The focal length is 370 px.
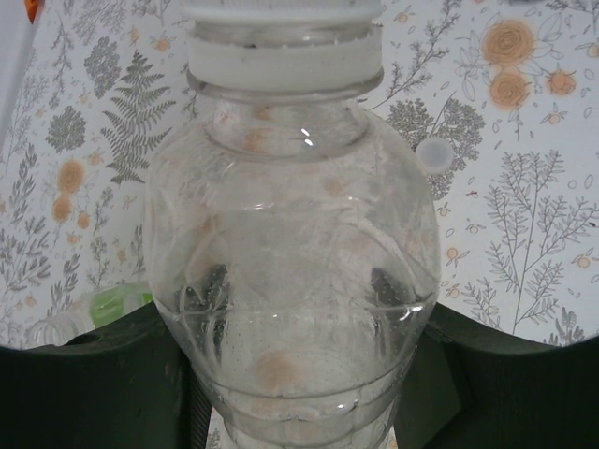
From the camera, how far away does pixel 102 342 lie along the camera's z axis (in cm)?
7.2

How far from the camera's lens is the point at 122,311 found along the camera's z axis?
0.904ft

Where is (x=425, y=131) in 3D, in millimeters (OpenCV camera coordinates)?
(116, -84, 326)

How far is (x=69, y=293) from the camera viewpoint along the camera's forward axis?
1.422 ft

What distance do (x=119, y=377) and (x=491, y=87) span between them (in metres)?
0.35

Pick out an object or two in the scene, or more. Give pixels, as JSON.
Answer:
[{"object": "clear bottle", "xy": [291, 282]}]

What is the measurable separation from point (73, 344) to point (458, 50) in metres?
0.36

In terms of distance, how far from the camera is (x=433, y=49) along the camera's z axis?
329mm

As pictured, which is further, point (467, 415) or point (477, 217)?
point (477, 217)

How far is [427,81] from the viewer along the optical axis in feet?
1.08

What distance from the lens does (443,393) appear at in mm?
72

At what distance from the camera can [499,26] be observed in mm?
315

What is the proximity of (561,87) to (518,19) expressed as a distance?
0.229 ft

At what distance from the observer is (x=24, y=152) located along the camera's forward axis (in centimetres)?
46.9

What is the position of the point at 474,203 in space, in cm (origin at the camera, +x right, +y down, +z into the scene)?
(15.2, -1.9, 31.2)

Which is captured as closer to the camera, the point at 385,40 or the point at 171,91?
the point at 385,40

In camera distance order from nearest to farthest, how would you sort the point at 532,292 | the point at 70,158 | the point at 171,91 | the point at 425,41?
the point at 532,292
the point at 425,41
the point at 171,91
the point at 70,158

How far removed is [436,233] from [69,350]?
0.30m
